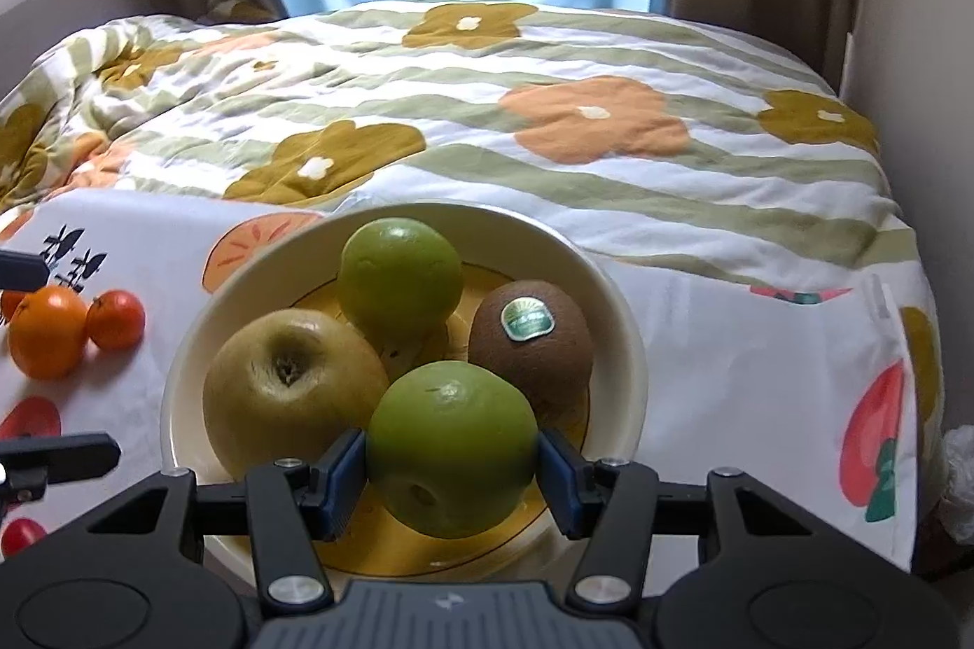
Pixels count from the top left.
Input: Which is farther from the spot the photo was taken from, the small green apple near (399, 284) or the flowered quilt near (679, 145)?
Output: The flowered quilt is more distant.
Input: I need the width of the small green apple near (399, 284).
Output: roughly 5.6 cm
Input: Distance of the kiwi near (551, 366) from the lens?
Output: It's roughly 18.8 cm from the lens.
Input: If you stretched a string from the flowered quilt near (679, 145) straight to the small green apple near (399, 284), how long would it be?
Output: Looks like 60.2 cm.
